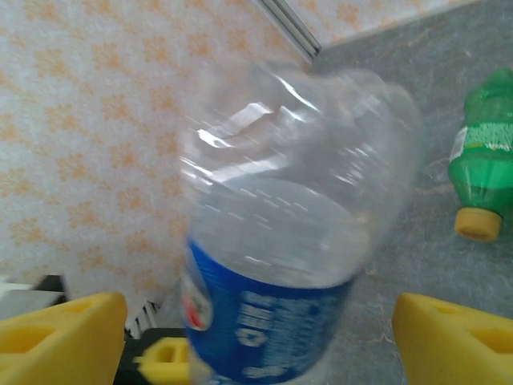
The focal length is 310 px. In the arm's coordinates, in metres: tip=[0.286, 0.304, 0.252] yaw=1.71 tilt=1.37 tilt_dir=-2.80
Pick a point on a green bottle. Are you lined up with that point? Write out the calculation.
Green bottle: pixel (482, 156)
Going straight down, the gripper lands at: (260, 307)
Error right in the picture ≈ 0.084 m
Error up in the picture ≈ 0.161 m
Picture right, in the arm's axes = (cos(yaw), sin(yaw)) = (cos(1.71), sin(1.71)) = (-0.139, 0.990)
Picture up, in the arm's axes = (-sin(yaw), cos(yaw)) = (-0.990, -0.139)
Move = error right × picture right + error up × picture up = 0.084 × (-0.139, 0.990) + 0.161 × (-0.990, -0.139) = (-0.171, 0.061) m
Target = tip + move = (0.286, 0.304) + (-0.171, 0.061) = (0.115, 0.365) m
Distance to move = √((-0.171)² + 0.061²) = 0.182 m
Lined up (within 0.02 m)? 0.182 ≥ 0.02, so no
